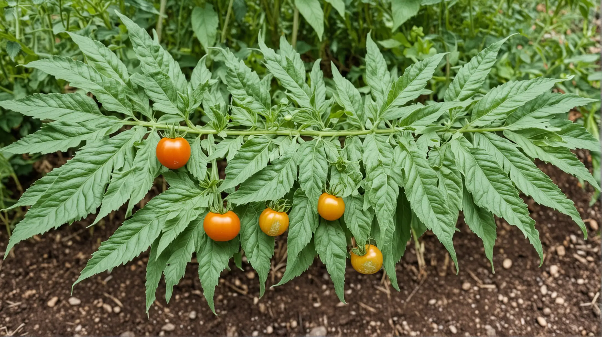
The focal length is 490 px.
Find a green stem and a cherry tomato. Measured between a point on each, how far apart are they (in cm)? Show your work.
Green stem: pixel (270, 132), depth ≈ 40.4 cm
Cherry tomato: pixel (221, 225), depth ≈ 38.1 cm
Difference across the image ≈ 8.4 cm
Depth difference = 40.4 − 38.1 = 2.3 cm
Total distance = √(difference across the image² + depth difference²) = √(8.4² + 2.3²) = 8.7 cm
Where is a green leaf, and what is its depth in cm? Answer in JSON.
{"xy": [76, 186], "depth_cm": 37.8}
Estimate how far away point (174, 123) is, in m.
0.402
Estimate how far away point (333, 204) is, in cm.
38.5
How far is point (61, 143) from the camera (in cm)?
38.6
